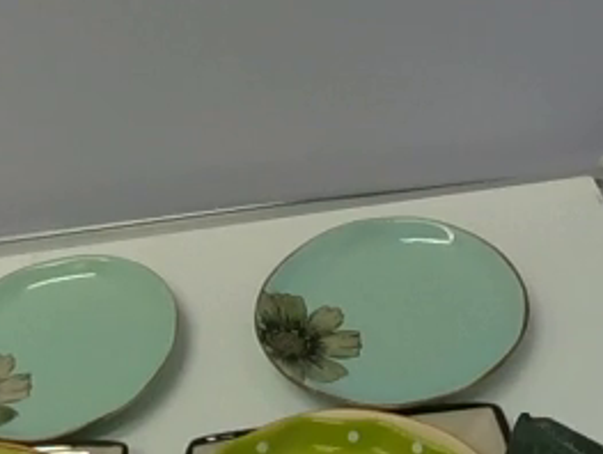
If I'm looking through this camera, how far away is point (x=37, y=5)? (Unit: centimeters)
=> roughly 68.9 centimeters
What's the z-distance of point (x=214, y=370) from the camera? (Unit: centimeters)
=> roughly 66.0 centimeters
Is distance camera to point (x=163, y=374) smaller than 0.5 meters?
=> no
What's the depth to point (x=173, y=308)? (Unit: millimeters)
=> roughly 686 millimeters
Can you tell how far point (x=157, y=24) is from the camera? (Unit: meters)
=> roughly 0.705 meters
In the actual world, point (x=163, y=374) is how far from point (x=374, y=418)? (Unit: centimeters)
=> roughly 18.2 centimeters
